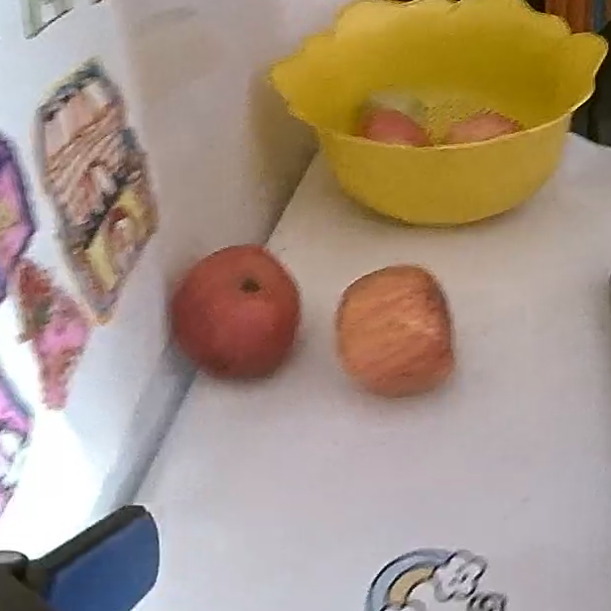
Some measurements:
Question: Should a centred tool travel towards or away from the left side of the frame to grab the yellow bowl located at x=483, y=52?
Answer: away from

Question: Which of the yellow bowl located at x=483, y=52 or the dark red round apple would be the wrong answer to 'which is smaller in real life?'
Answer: the yellow bowl

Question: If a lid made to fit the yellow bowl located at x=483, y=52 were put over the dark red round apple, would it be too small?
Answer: no

